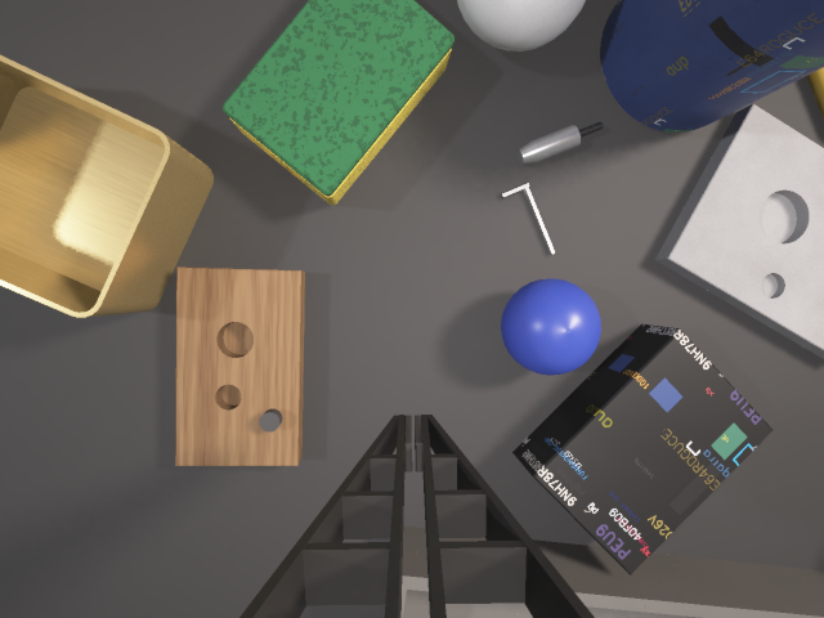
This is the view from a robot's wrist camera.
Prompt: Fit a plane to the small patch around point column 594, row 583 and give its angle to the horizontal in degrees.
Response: 90

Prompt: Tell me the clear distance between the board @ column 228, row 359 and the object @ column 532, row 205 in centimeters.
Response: 10

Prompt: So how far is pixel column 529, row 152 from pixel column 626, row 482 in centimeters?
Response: 15

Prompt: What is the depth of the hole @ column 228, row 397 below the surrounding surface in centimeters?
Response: 1

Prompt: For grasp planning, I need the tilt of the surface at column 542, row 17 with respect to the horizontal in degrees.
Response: 63

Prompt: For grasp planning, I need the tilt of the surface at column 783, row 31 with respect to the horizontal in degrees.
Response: 90

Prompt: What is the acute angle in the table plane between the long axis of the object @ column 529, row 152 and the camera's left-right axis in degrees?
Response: 22

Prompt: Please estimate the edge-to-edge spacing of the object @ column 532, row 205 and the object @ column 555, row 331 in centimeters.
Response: 2

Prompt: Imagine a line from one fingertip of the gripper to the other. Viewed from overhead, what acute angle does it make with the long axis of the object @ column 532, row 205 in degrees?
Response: 67

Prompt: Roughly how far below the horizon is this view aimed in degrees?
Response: 85

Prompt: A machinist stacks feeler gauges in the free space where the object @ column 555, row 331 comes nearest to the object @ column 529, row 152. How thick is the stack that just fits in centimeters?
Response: 6

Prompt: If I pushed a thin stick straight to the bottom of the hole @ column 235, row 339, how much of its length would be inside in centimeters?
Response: 1

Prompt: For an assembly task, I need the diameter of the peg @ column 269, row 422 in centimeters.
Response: 1

